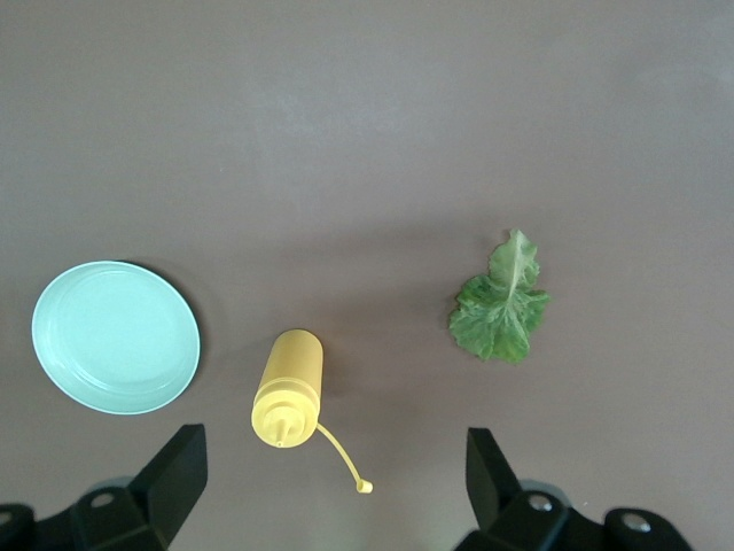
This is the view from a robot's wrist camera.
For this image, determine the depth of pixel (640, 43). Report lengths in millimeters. 502 millimeters
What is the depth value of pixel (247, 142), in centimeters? 51.1 centimeters
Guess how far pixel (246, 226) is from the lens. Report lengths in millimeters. 534 millimeters
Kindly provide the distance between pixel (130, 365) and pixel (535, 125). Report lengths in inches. 22.8 inches
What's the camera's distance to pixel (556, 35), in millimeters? 497 millimeters
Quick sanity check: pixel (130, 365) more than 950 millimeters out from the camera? No
